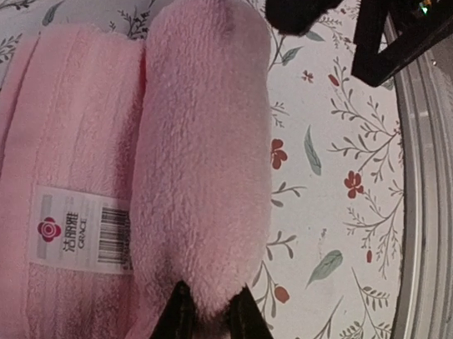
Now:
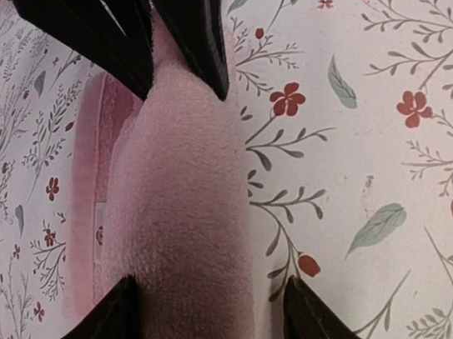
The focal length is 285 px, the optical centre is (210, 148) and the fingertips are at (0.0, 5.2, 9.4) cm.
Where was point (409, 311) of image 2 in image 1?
[341, 324]
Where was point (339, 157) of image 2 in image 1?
[306, 211]
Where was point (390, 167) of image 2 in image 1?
[336, 224]
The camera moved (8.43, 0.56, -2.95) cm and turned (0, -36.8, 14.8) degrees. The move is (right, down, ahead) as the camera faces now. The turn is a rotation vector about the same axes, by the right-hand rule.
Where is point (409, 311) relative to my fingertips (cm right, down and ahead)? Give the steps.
In image 1: (341, 324)
Lens distortion: too large to triangulate
Depth ≈ 8.3 cm
Right of the camera ≈ 8.1 cm
Down from the camera ≈ 6.7 cm
Offset = (right, down, depth) − fingertips = (8.1, 6.7, 8.3) − (0.0, 5.2, 9.4) = (8.1, 1.5, -1.1) cm
Would the fingertips close on that exact spot? no
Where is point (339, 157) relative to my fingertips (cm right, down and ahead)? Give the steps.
In image 1: (306, 211)
Lens distortion: large, but it mostly cancels out here
Corrected for the turn = (306, 211) rotated by (0, 36.8, -14.8) degrees = (651, 174)
Disparity in x = 651 − 339 = 312 px
Pixels from centre = 651 − 210 = 441 px
Depth = (focal length × move right − pixels from centre × move ahead) / disparity = (285 × 8.43 − 441 × (-2.95)) / 312 = (2402.55 − (-1300.95)) / 312 = 3703.5 / 312 = 11.9 cm
Right of the camera ≈ 5.8 cm
Down from the camera ≈ 0.4 cm
Offset = (right, down, depth) − fingertips = (5.8, 0.4, 11.9) − (0.0, 5.2, 9.4) = (5.8, -4.8, 2.5) cm
Would the fingertips close on that exact spot? no
